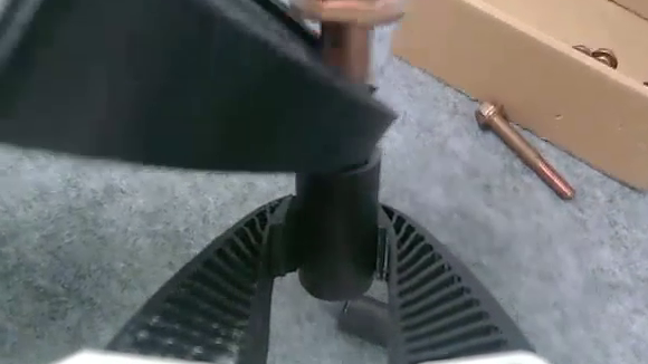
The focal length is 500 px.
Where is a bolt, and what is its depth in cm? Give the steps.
Position in the image: (524, 151)
Opposite edges: (479, 104), (564, 199)
Size in pixels = sqrt((564 - 479)^2 + (199 - 104)^2) = 127 px
Physical size ≈ 7.5 cm
Depth = focal length * physical size / size in pixels = 500 * 7.5 / 127 = 29.5 cm
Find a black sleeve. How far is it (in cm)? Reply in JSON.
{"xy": [335, 226], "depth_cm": 11.5}
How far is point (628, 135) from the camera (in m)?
0.29
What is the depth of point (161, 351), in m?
0.08
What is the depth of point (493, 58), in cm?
30.4
